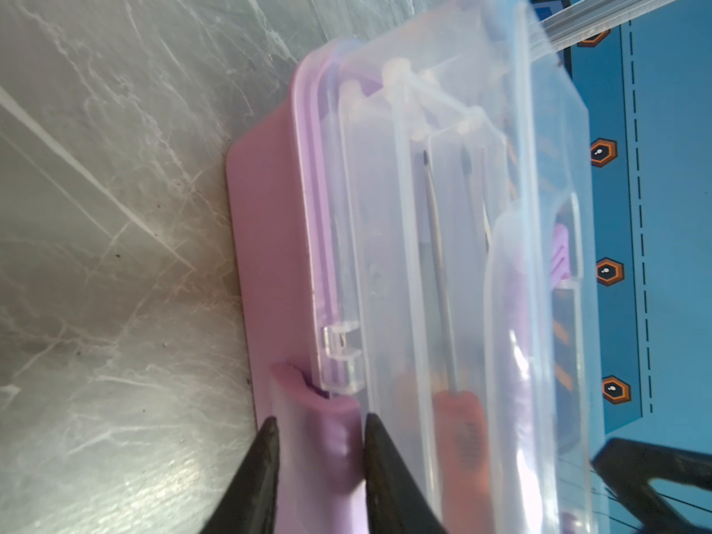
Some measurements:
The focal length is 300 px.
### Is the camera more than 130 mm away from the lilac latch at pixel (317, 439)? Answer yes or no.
no

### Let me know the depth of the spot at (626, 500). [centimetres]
12.7 cm

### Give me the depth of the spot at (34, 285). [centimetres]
9.2 cm

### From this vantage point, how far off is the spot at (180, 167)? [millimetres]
129 mm

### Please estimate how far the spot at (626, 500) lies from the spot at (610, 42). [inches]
27.6 in

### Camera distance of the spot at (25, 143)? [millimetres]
90 mm

